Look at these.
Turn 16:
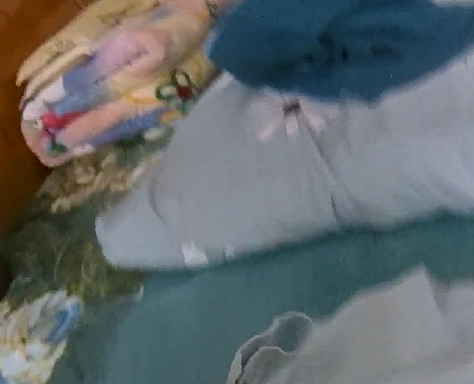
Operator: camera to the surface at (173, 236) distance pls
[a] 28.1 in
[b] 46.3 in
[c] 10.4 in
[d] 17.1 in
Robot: [d]
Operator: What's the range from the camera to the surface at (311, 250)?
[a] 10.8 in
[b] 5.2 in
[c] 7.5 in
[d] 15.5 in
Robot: [d]
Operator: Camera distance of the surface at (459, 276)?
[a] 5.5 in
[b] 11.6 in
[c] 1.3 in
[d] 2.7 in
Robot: [b]
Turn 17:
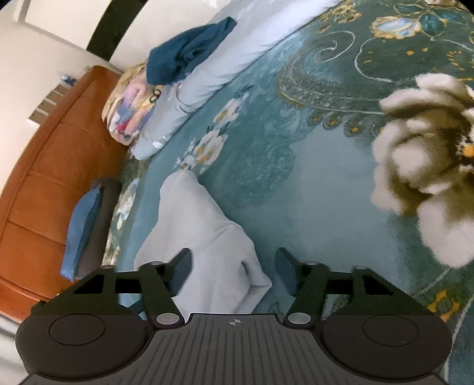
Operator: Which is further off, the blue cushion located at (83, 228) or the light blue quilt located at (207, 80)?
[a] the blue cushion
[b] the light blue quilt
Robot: [a]
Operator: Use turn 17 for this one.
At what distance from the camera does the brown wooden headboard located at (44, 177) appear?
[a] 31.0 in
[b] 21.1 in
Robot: [a]
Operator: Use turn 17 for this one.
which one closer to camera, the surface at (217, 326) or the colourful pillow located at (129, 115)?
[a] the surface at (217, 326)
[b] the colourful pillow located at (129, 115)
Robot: [a]
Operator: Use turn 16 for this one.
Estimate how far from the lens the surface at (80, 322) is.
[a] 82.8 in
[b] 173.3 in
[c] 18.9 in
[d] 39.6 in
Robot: [c]
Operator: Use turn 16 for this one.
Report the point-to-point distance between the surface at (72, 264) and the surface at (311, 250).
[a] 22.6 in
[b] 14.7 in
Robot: [b]
